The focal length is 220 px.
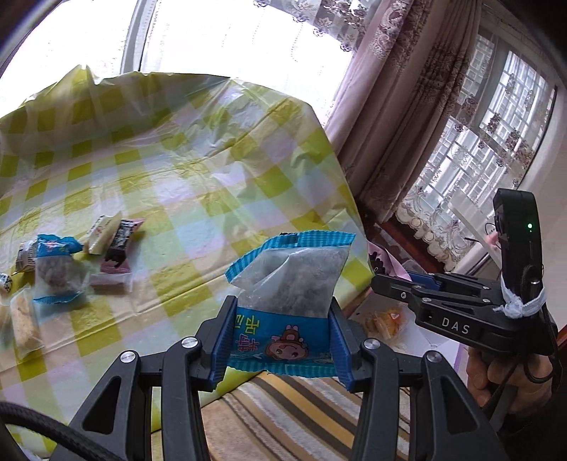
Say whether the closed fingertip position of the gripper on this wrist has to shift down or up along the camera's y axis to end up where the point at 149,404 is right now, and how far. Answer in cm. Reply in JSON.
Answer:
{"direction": "down", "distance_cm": 2.4}

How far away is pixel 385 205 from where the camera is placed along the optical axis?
151.8 centimetres

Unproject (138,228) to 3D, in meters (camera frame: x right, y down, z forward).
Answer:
(-0.188, -0.022, 0.249)

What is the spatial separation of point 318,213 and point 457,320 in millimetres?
297

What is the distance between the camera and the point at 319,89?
2.884 feet

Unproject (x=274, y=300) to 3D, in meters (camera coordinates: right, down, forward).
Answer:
(-0.002, 0.026, 0.101)

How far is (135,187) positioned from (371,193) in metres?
1.667

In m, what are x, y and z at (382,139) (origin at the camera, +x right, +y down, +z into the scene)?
(0.711, -0.729, 1.257)

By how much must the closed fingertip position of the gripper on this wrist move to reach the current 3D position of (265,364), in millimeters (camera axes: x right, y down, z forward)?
(-7, 25, -32)

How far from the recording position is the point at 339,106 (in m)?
0.877

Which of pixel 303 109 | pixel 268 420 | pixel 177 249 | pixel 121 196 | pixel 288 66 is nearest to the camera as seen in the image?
pixel 268 420

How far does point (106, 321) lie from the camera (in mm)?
161

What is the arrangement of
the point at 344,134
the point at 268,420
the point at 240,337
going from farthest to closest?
the point at 344,134, the point at 268,420, the point at 240,337

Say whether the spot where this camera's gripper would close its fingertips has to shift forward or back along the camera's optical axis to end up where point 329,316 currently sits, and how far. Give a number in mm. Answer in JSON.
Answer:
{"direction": "back", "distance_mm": 30}

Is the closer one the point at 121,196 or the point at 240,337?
the point at 240,337

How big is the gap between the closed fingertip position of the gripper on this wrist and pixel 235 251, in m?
0.160

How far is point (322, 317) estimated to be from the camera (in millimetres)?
100

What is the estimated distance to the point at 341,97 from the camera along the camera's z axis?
2.813 ft

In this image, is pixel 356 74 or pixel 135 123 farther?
pixel 356 74

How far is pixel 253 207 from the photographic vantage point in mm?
343

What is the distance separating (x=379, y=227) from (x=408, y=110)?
106.3 centimetres

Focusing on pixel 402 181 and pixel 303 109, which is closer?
pixel 303 109

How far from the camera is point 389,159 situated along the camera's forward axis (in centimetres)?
139.6

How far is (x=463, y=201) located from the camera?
0.708 m

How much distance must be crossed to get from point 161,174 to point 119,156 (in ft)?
0.438

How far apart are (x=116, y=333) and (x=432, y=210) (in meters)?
1.872

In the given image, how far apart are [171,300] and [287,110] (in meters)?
0.393
